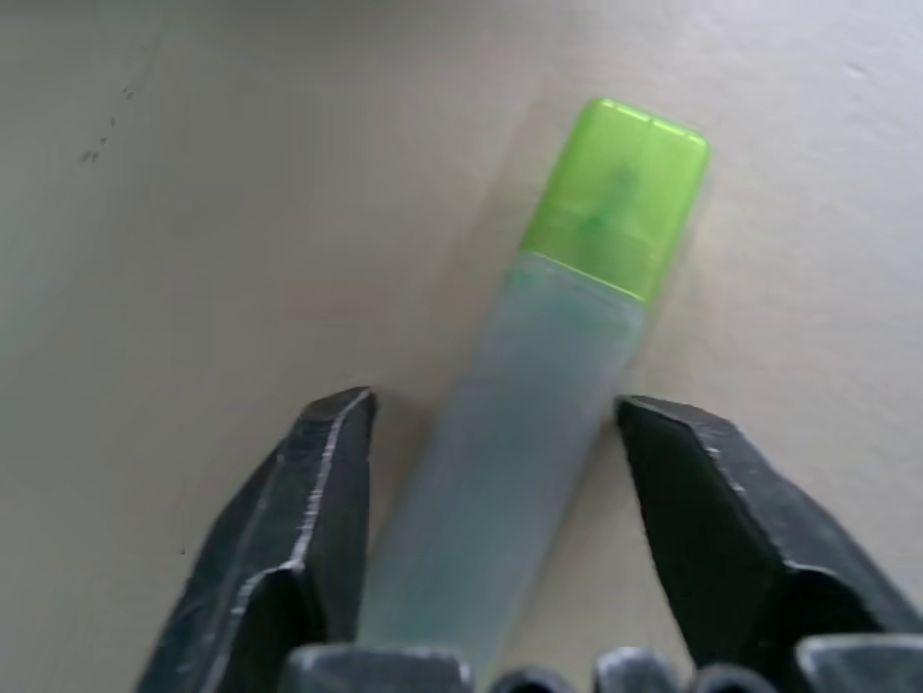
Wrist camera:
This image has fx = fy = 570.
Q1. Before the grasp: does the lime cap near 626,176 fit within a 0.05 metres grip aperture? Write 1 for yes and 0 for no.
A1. 1

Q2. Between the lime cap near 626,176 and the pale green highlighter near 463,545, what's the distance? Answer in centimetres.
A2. About 6.8 centimetres apart.

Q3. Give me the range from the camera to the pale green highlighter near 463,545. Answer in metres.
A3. I'd say 0.091 metres.

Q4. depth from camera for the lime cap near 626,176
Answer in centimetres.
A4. 9.8 centimetres or so.

